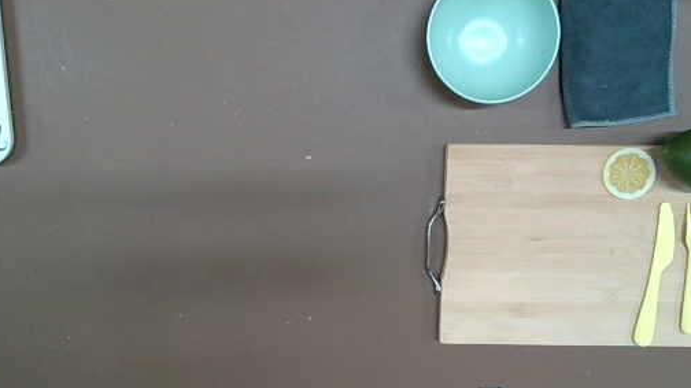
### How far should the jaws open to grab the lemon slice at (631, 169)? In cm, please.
5.8cm

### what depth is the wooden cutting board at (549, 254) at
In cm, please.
61.0cm

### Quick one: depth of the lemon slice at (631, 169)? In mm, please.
588mm

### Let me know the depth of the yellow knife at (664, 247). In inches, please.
23.8in

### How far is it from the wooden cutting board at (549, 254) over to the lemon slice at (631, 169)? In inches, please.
5.1in

